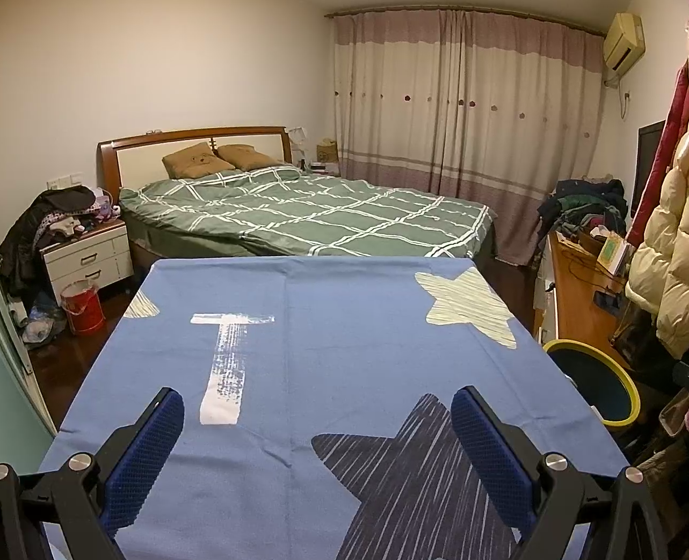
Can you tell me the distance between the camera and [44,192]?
1.30m

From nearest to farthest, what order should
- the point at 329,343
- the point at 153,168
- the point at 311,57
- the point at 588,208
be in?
the point at 329,343
the point at 588,208
the point at 153,168
the point at 311,57

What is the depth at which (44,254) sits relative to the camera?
1.26m

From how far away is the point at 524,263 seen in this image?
2.84 metres

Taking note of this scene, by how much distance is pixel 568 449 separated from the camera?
26.1 cm

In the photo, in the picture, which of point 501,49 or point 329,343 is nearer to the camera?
point 329,343

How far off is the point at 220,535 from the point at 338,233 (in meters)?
1.26

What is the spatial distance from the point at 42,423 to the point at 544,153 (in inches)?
146.76

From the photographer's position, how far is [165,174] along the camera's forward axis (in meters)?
2.15

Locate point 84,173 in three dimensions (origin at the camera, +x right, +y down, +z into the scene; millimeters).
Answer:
(-1739, -778, 1655)

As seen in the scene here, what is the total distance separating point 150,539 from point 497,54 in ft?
11.77

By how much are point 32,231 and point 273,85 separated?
2515mm

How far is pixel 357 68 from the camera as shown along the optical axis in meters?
3.11

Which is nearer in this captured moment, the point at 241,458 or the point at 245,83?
the point at 241,458

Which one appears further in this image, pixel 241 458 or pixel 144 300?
pixel 144 300

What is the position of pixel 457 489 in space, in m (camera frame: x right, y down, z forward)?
(0.102, 0.176, 0.230)

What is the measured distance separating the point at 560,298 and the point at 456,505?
1.07m

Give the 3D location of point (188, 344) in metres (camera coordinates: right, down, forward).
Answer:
(-0.197, 0.080, 0.380)

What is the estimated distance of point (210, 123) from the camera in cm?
242.0

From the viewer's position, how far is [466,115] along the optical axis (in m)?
2.74

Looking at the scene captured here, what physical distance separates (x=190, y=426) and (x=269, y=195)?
1.92 m

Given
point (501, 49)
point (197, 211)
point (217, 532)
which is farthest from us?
point (501, 49)

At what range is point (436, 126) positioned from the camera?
2.95m
